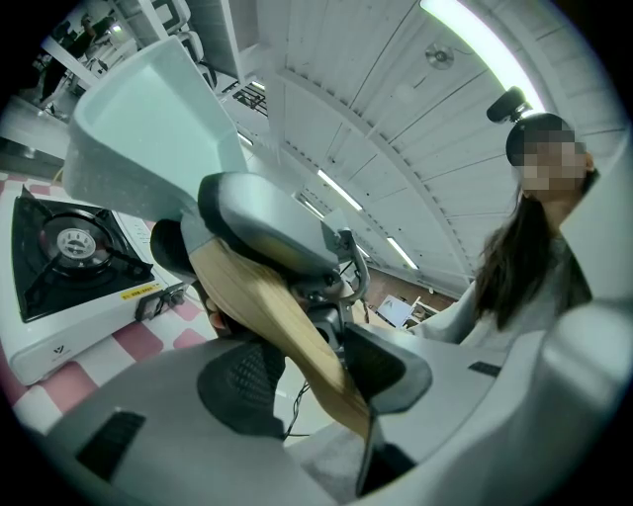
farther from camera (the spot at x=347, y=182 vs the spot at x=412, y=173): spot at x=347, y=182
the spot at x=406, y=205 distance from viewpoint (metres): 2.4
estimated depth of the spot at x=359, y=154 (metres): 2.2
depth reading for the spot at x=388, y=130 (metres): 1.5
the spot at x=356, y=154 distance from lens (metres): 2.2
